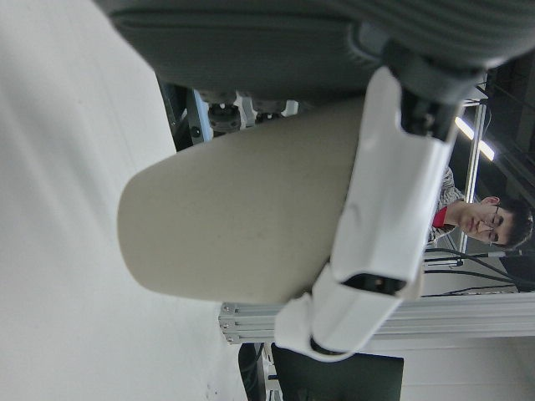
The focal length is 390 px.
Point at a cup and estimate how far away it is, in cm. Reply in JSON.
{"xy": [235, 225], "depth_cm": 11.9}
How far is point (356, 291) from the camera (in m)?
0.093
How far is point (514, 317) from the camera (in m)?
0.551
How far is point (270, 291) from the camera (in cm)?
11.9
